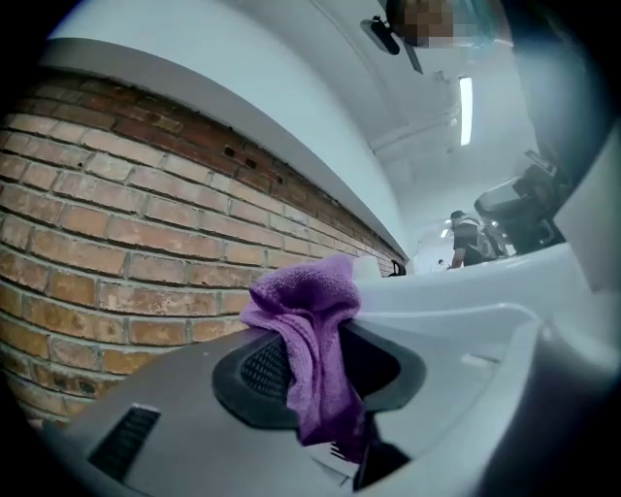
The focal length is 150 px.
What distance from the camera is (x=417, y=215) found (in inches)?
104.13

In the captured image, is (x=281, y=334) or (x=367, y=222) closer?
(x=281, y=334)

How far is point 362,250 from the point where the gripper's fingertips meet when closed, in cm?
90.8

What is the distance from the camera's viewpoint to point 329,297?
0.091 metres

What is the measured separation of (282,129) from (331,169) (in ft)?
0.772

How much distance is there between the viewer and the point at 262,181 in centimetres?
43.4

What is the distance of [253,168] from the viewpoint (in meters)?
0.414

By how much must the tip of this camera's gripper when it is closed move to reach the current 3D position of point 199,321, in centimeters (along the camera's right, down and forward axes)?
(-23.4, 9.5, 12.1)

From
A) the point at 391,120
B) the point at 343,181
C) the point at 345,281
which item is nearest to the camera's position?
the point at 345,281

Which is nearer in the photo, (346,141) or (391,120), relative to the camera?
(346,141)

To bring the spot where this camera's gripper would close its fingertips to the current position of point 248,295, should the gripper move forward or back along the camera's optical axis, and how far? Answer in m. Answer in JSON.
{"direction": "forward", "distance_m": 0.221}

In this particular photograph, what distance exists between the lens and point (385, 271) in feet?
4.457

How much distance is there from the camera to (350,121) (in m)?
1.246

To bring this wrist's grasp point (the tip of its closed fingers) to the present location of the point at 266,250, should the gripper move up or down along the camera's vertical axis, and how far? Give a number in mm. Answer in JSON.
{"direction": "up", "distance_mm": 44}

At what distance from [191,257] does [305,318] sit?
0.298m

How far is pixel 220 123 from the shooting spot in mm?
318

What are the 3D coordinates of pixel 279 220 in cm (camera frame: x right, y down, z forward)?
(-10.6, -8.6, 46.2)

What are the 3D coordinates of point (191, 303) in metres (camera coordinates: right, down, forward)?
(-0.238, 0.110, 0.231)

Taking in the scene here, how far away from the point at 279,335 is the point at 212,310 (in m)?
0.281

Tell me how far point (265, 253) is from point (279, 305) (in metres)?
0.335

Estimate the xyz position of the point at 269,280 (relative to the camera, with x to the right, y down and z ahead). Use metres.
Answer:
(-0.026, 0.019, 0.084)

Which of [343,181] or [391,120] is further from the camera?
[391,120]

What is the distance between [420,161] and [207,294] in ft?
11.271

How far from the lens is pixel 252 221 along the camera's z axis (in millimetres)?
384

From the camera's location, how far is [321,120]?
1.958 ft

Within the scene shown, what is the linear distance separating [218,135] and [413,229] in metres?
3.300

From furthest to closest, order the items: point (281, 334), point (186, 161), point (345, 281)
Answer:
point (186, 161)
point (345, 281)
point (281, 334)
